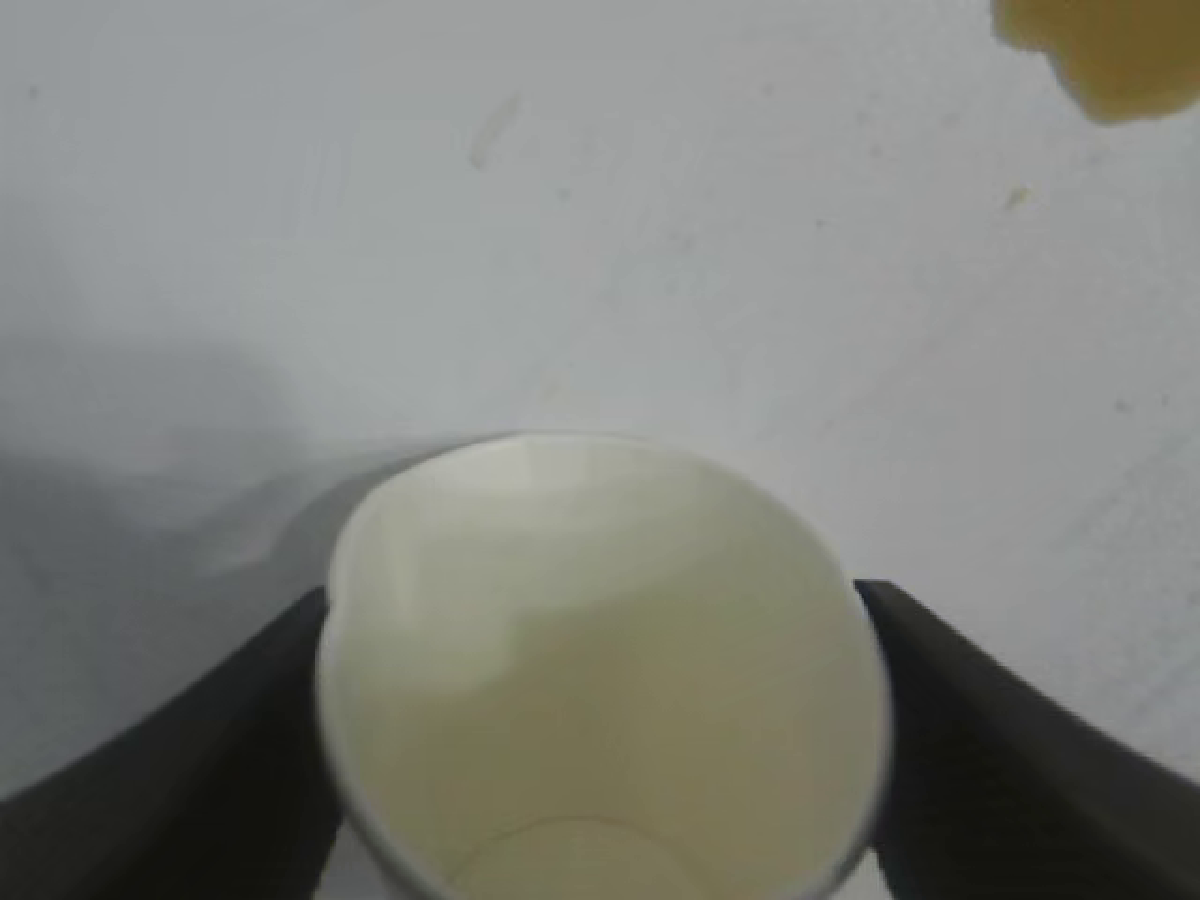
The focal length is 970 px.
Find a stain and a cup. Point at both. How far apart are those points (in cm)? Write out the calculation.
Stain: pixel (507, 113), depth ≈ 15.0 cm
Cup: pixel (602, 685), depth ≈ 15.2 cm
Gap in the image plane ≈ 9.0 cm
Depth gap = 15.2 - 15.0 = 0.2 cm
Straight-line distance = √(gap in the image plane² + depth gap²) = √(9.0² + 0.2²) = 9.0 cm
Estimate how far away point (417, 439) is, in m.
0.164
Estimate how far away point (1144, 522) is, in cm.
17.8
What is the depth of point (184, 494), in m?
0.166
